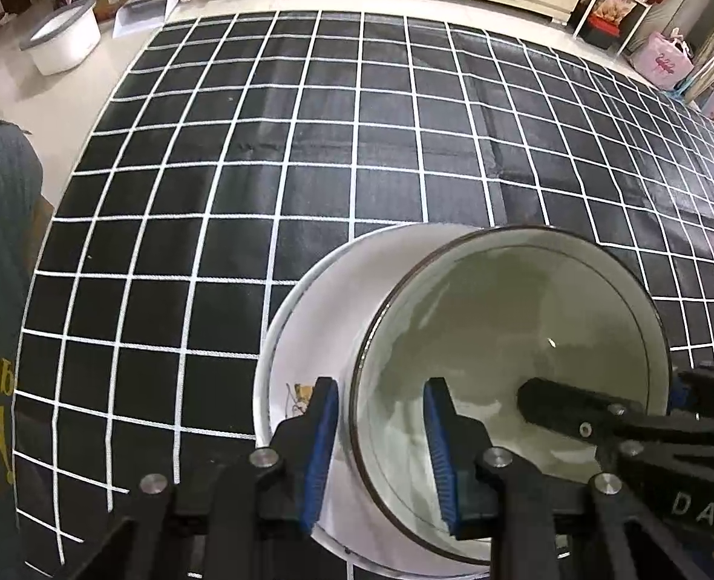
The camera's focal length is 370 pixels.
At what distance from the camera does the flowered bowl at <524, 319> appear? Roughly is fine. 12 centimeters
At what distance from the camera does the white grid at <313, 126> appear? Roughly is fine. 27 centimeters
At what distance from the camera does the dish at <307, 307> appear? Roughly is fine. 17 centimeters
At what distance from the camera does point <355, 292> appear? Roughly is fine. 18 centimeters
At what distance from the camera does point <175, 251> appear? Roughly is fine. 23 centimeters
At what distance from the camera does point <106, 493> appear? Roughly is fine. 17 centimeters
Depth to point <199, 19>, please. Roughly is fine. 34 centimeters
